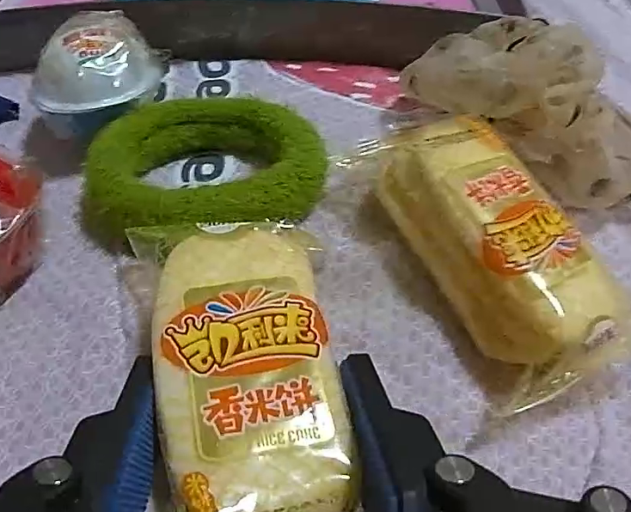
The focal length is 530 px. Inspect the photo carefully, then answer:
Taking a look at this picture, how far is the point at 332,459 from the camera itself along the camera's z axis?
0.095m

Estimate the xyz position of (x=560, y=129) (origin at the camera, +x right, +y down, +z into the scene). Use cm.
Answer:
(8.2, -4.0, 15.8)

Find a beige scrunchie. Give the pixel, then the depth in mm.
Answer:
(528,85), 161 mm

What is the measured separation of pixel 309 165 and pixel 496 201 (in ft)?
0.188

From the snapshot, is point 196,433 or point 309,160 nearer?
point 196,433

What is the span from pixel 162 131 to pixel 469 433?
0.137 meters

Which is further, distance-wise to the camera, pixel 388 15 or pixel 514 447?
pixel 388 15

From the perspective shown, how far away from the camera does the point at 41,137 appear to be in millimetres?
201

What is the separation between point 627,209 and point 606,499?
0.461 feet

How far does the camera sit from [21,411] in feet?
0.391

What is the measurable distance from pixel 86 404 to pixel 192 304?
42 mm

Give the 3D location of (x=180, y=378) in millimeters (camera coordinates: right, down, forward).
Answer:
(-27, 25, 103)

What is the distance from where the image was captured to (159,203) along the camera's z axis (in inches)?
5.79

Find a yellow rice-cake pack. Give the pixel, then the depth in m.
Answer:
(253, 390), 0.102 m

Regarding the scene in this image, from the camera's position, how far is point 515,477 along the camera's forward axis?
11.8cm

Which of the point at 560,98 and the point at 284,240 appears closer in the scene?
the point at 284,240

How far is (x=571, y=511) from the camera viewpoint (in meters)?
0.074

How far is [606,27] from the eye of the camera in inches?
11.17

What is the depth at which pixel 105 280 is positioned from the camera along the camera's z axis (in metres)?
0.148

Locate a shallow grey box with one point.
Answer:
(227, 33)

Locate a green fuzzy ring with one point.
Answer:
(205, 171)
